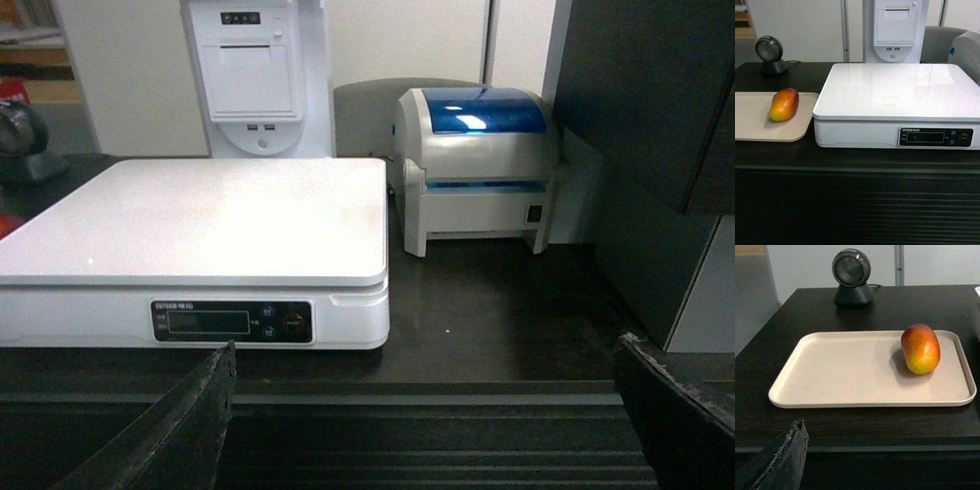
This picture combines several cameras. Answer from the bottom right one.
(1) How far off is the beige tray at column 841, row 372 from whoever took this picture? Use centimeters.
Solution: 51.2 centimeters
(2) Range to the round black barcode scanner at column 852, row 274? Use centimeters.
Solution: 72.9 centimeters
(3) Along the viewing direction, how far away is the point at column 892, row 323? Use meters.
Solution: 0.660 meters
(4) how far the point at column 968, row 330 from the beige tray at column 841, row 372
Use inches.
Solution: 10.9 inches
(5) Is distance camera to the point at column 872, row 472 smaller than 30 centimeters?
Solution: no
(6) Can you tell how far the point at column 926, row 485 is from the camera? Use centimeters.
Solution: 40.1 centimeters
